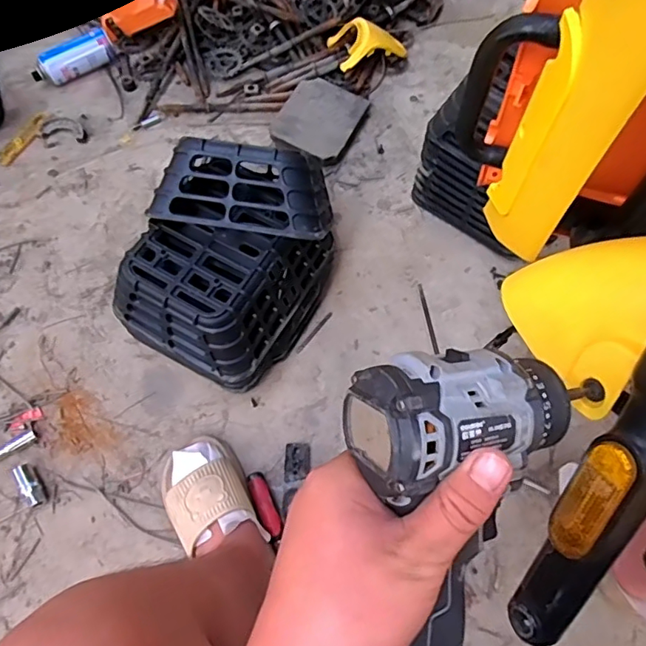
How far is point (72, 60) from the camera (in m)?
1.161
